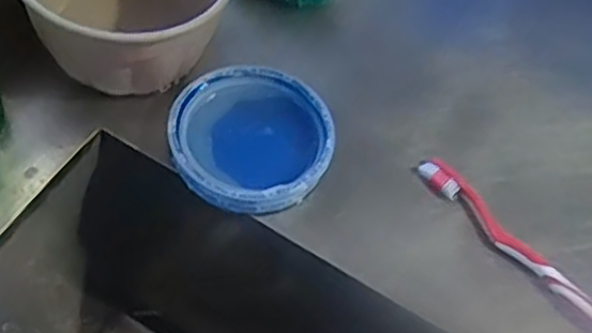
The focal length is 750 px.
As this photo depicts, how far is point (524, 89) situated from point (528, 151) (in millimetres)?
56

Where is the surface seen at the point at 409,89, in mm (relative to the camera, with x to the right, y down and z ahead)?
(95, -65, 645)

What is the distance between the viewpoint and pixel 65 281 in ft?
2.132

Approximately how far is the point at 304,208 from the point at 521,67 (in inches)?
9.41

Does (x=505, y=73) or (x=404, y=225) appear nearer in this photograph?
(x=404, y=225)

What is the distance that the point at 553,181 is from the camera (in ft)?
2.022

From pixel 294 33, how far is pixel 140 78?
165 millimetres

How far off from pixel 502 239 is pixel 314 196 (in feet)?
0.459

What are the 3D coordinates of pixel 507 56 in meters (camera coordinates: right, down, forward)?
(0.184, -0.097, 0.679)

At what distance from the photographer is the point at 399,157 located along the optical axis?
0.602m

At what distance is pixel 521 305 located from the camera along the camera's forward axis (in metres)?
0.548

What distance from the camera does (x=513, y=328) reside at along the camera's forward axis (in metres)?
0.541

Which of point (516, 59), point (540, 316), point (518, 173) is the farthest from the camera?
point (516, 59)

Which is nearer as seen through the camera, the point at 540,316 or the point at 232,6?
the point at 540,316

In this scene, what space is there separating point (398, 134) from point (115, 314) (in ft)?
1.370

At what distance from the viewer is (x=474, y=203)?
0.583m

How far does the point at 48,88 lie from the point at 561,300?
429 mm

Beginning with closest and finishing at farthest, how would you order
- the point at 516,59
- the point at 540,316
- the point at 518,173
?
the point at 540,316 < the point at 518,173 < the point at 516,59

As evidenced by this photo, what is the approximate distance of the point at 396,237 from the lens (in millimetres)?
560

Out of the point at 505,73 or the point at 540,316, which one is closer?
the point at 540,316

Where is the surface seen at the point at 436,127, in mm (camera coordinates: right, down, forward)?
(112, -31, 621)

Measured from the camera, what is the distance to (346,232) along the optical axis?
1.813ft

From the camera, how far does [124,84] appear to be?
0.565 m
